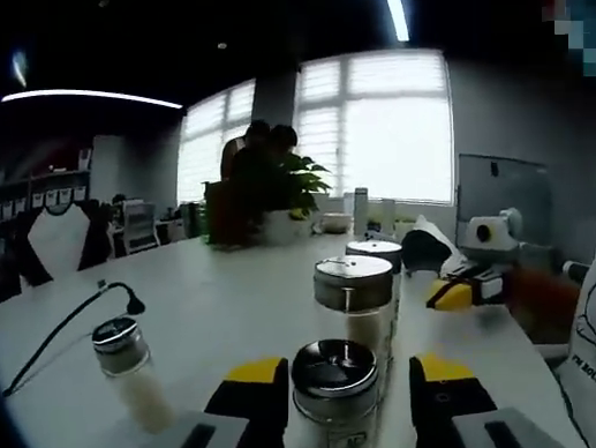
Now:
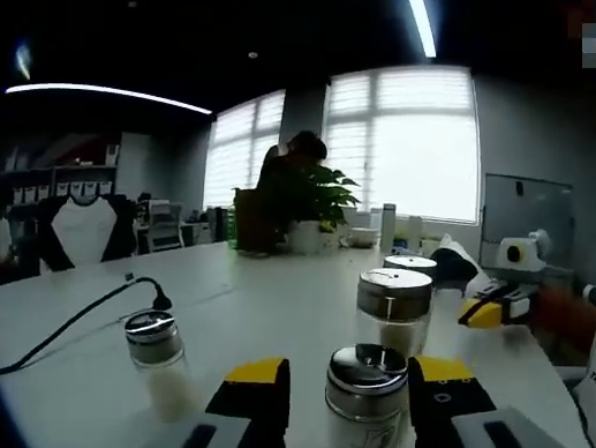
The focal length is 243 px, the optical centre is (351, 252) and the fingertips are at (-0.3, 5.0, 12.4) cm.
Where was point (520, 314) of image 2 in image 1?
[493, 294]
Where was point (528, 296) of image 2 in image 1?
[501, 275]
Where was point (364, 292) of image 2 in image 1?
[321, 284]
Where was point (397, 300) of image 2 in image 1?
[355, 290]
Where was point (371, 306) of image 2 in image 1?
[330, 298]
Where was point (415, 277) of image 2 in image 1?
[374, 264]
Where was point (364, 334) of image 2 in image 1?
[327, 328]
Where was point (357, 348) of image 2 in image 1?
[320, 344]
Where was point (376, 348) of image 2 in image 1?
[338, 343]
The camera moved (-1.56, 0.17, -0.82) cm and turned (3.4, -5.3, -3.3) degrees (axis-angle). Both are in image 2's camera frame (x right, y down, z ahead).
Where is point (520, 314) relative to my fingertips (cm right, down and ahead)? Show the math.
Match in image 1: (493, 294)
Lens distortion: too large to triangulate
Depth by eye ≈ 24.8 cm
Right of the camera ≈ 21.5 cm
Down from the camera ≈ 7.9 cm
Offset = (right, down, depth) - fingertips = (21.5, 7.9, 24.8) - (-0.3, 5.0, 12.4) = (21.8, 2.9, 12.4) cm
Between the fingers? no
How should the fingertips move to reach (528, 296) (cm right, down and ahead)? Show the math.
Match in image 1: (501, 275)
Lens distortion: too large to triangulate
Depth by eye ≈ 25.1 cm
Right of the camera ≈ 23.0 cm
Down from the camera ≈ 5.6 cm
Offset = (right, down, depth) - fingertips = (23.0, 5.6, 25.1) - (-0.3, 5.0, 12.4) = (23.3, 0.6, 12.7) cm
Between the fingers? no
